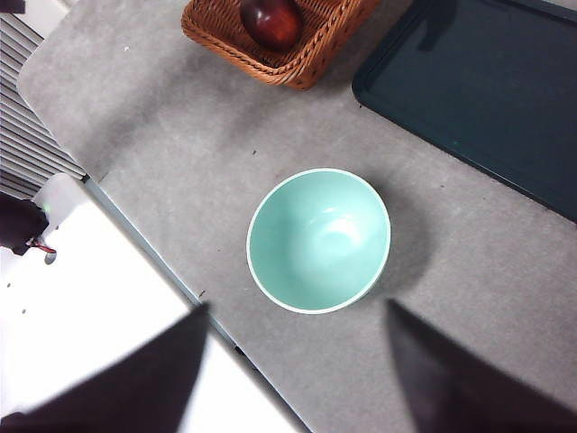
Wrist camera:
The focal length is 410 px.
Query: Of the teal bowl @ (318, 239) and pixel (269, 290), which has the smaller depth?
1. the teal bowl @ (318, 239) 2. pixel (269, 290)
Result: 2. pixel (269, 290)
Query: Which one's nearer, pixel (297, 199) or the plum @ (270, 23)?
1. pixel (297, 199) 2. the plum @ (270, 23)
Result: 1. pixel (297, 199)
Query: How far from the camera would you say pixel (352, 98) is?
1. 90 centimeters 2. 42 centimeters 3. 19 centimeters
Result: 2. 42 centimeters
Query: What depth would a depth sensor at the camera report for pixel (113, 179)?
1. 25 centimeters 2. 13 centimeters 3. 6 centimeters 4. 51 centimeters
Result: 4. 51 centimeters
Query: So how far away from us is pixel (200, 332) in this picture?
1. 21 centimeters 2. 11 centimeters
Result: 2. 11 centimeters
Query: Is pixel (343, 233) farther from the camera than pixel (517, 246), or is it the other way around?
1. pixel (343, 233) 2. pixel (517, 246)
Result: 1. pixel (343, 233)
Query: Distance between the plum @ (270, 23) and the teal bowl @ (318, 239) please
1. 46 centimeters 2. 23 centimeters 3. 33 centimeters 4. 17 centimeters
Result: 2. 23 centimeters
